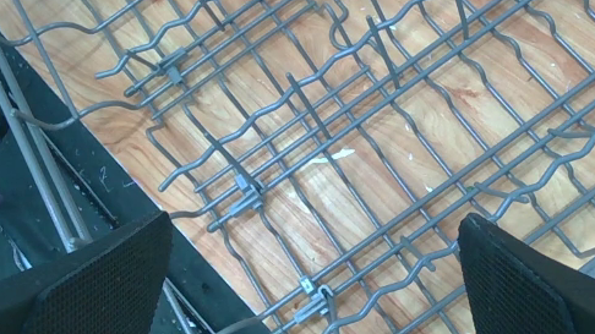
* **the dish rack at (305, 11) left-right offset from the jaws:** left 1.7 cm
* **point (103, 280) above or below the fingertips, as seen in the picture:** below
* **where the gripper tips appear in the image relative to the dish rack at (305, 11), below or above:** below
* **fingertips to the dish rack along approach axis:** 25.8 cm
